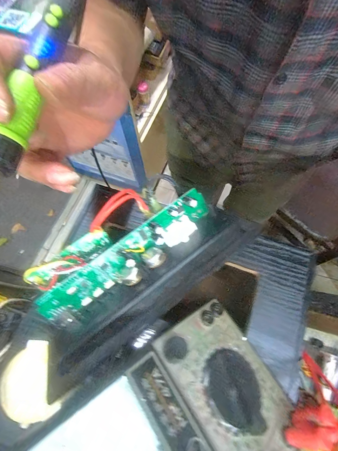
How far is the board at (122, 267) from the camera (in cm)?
18.6
